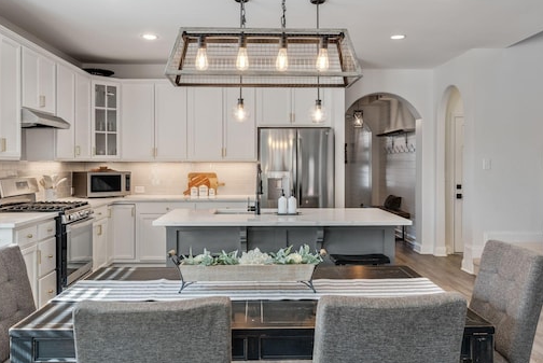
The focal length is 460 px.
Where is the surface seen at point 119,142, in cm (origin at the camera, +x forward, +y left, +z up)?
(590, 196, 50)

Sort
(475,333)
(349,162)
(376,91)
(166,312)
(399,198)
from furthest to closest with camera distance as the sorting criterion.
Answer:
(349,162) > (399,198) > (376,91) > (475,333) > (166,312)

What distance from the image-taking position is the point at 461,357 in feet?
5.28

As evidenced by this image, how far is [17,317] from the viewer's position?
1.98 meters

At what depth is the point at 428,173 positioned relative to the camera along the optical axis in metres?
6.57

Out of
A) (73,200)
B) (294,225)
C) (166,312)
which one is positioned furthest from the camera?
(73,200)

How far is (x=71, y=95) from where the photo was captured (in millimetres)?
5015

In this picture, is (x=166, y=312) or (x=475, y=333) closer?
(x=166, y=312)

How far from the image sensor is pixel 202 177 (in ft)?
19.8

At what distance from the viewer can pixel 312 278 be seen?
227 cm

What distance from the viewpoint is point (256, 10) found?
4.02 m

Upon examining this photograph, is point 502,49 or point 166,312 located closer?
point 166,312

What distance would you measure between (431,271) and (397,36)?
2750 millimetres

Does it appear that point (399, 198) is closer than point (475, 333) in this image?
No

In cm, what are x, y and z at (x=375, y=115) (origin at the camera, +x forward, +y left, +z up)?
(884, -197, 125)

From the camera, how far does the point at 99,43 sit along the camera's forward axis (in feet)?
16.7

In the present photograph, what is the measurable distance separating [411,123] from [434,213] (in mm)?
1454

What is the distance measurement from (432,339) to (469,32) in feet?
13.8

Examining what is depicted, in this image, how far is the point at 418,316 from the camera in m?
1.33

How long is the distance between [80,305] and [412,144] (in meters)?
6.58

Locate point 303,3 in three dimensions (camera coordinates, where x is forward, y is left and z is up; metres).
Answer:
(3.85, -0.26, 1.48)

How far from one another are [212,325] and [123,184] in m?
4.86

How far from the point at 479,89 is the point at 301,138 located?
2.16 meters
